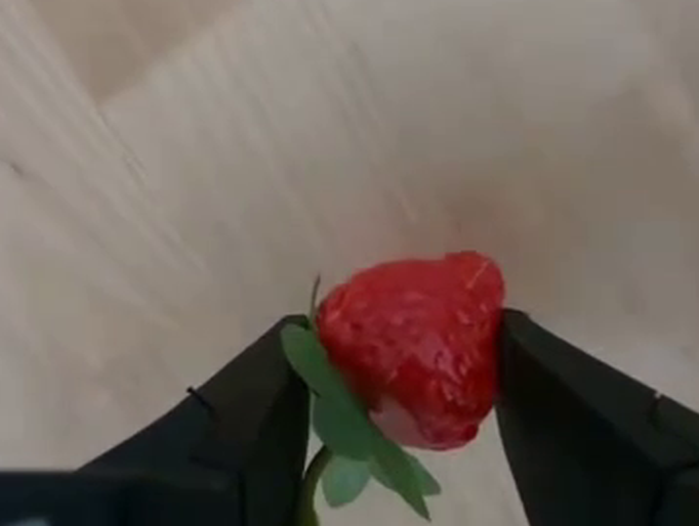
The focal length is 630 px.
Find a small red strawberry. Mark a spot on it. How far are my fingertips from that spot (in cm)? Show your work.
Where the fingertips would meet: at (399, 339), depth ≈ 10.9 cm
Small red strawberry: at (407, 319), depth ≈ 9.5 cm
Forward = object depth − fingertip depth = 9.5 − 10.9 = -1.4 cm
Right of the fingertips ≈ 0.0 cm
Down from the fingertips ≈ -0.5 cm
Distance = √(forward² + right² + down²) = √((-1.4)² + 0.0² + (-0.5)²) = 1.5 cm
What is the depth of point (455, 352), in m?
0.094
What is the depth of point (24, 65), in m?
0.128
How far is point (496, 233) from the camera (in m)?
0.124
